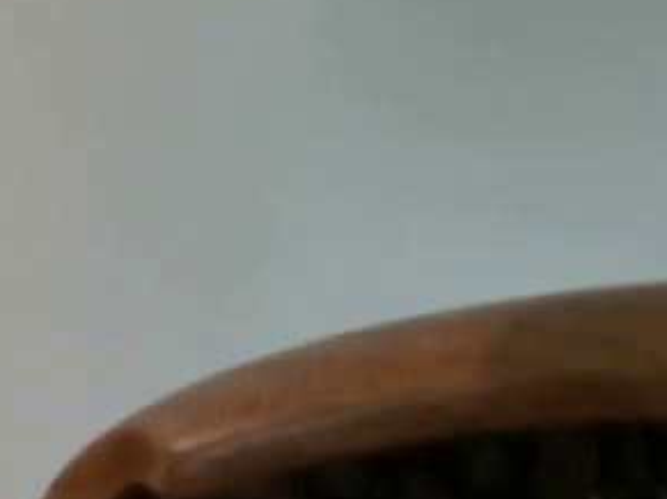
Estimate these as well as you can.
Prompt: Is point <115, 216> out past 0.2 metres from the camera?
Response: Yes.

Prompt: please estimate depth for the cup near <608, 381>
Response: In camera coordinates, the cup near <608, 381> has a depth of 0.104 metres.

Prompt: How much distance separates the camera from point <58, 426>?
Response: Point <58, 426> sits 0.336 metres from the camera.

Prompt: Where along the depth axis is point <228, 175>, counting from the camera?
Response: In camera coordinates, point <228, 175> has a depth of 0.323 metres.

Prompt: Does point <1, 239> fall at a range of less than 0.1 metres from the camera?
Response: No.

